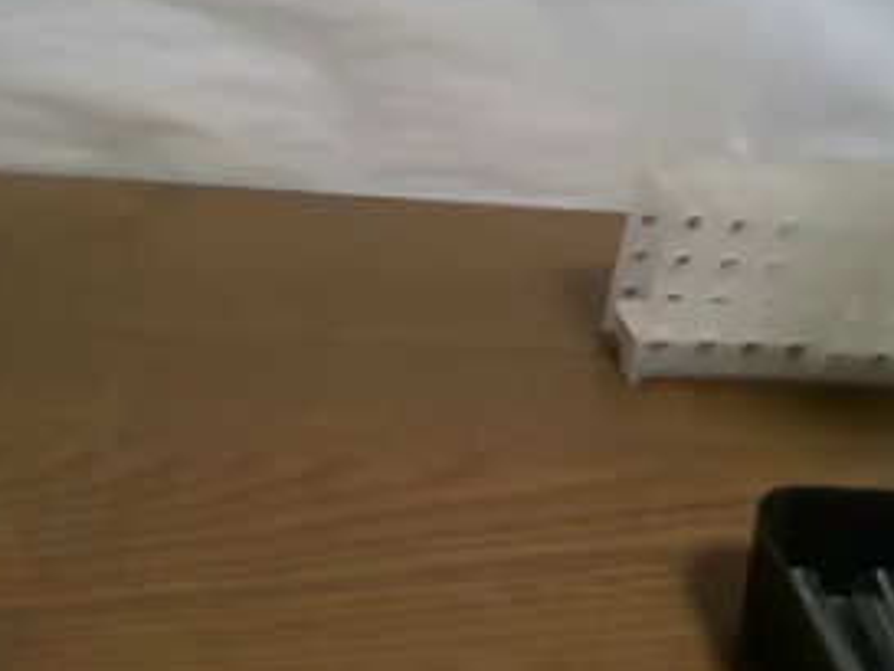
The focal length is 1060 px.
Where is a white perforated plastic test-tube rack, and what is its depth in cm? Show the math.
Location: (810, 270)
Edges: (825, 377), (832, 161)
Span in pixels = sqrt((832 - 825)^2 + (377 - 161)^2) = 216 px
Real span: about 10.1 cm
Depth = focal length * real span / span in pixels = 1060 * 10.1 / 216 = 49.6 cm
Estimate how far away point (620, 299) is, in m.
0.49
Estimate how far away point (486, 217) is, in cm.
62.9
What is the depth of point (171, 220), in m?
0.58
